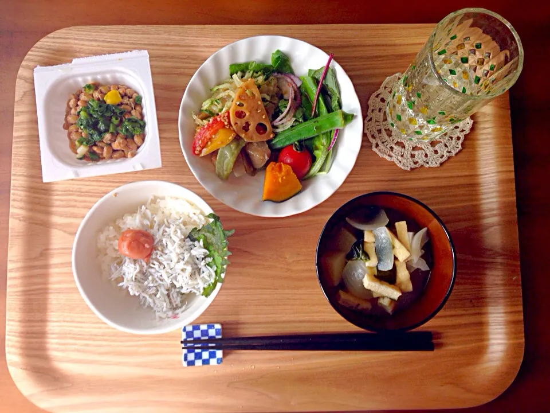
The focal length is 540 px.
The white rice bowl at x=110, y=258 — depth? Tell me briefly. Depth: 45.1 centimetres.
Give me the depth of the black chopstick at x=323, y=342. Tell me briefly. 44.4 centimetres, roughly.
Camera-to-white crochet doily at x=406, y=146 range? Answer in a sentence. I'd say 46.5 centimetres.
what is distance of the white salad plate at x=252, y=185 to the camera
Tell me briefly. Maybe 46.6 centimetres.
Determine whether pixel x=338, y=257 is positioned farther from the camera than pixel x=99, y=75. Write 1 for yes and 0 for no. 0
